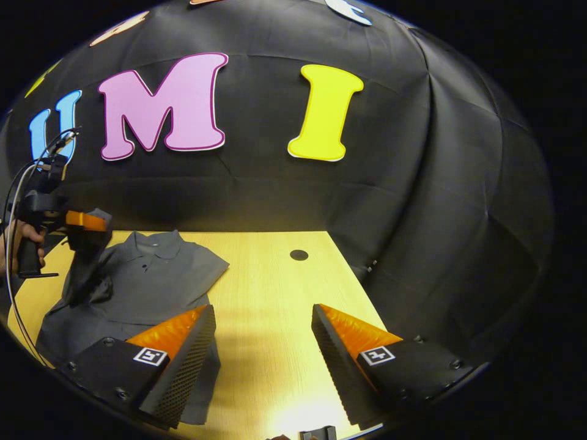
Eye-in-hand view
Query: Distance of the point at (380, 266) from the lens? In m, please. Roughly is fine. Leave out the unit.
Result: 0.69
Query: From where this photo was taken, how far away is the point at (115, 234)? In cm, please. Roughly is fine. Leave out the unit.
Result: 52
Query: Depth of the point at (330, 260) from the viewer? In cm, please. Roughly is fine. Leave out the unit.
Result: 57
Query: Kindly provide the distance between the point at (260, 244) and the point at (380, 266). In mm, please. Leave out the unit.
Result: 463
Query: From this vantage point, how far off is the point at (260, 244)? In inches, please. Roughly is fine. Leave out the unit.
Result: 24
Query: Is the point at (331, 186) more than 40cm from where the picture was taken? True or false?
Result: True.
